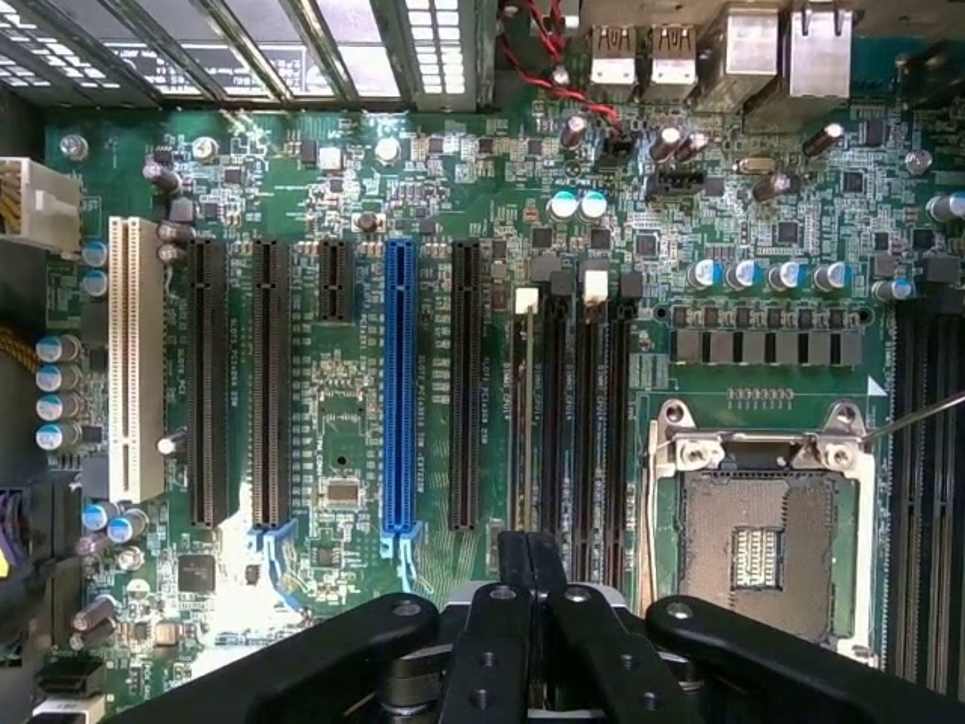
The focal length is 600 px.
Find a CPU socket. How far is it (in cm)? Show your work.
Pixel: (754, 530)
Edges: (646, 531), (873, 531)
Apparent size = 873 - 646 = 227 px
Actual size ~ 7.6 cm
Depth = focal length * actual size / apparent size = 600 * 7.6 / 227 = 20.1 cm
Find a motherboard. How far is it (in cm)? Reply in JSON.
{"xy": [347, 225], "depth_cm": 19.1}
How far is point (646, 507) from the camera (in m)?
0.191
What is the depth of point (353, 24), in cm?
17.8
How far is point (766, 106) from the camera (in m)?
0.177
